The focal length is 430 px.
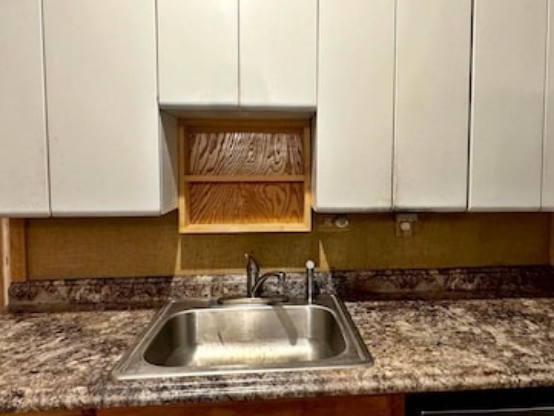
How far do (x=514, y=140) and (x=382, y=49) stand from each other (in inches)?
20.7

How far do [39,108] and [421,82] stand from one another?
1.18m

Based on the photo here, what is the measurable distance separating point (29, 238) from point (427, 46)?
5.15ft

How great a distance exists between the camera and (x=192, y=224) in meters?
1.68

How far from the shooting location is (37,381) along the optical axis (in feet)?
3.54

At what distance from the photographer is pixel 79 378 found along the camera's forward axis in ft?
3.59

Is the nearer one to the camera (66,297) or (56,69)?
(56,69)

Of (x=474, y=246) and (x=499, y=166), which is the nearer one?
(x=499, y=166)

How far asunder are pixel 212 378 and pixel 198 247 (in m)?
0.71

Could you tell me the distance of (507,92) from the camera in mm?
1344

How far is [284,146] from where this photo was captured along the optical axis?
166cm

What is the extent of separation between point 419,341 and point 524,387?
0.93ft

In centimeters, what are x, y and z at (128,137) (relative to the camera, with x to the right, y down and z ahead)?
(-45, -22, 135)

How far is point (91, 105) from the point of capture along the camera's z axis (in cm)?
134

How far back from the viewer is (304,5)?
1305 mm

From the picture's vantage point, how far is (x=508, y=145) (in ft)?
4.47

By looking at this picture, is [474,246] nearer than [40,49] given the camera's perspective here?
No

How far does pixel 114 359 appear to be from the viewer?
3.94ft

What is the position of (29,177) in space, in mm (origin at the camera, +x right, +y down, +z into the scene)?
(-742, -96, 1358)

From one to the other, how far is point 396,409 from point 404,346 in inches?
7.6

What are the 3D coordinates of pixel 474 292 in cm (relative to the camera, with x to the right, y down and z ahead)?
(80, 34, 170)
